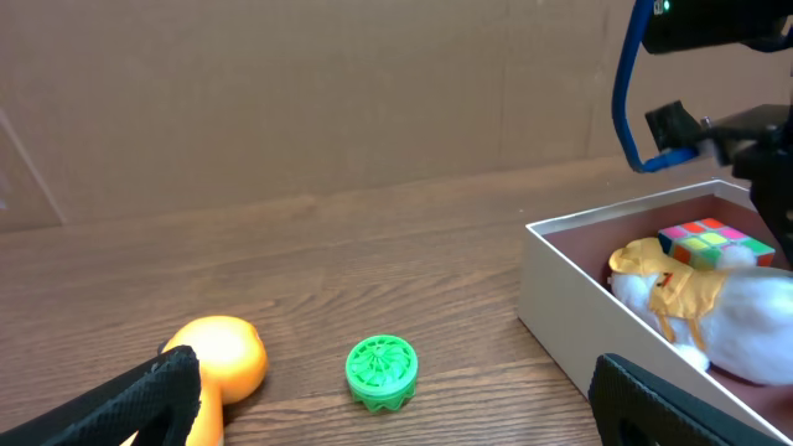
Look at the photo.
What depth would a depth sensor at the camera report for the cube at pixel (x=695, y=240)? Report lengths in cm. Tell me briefly.
Answer: Roughly 32.3 cm from the viewpoint.
What depth would a depth sensor at the camera report for the box at pixel (x=579, y=321)? Report lengths in cm. Tell me briefly.
Answer: Roughly 26.1 cm from the viewpoint.
What depth would a depth sensor at the camera report for the green cap at pixel (x=381, y=359)? Report lengths in cm. Tell me briefly.
Answer: Roughly 28.4 cm from the viewpoint.
What depth would a depth sensor at the camera report for the orange toy at pixel (x=221, y=336)? Report lengths in cm. Tell me briefly.
Answer: Roughly 27.2 cm from the viewpoint.
Which way is the cube at pixel (x=695, y=240), left or right of the gripper jaws? Tell me briefly.
Answer: My answer: right.
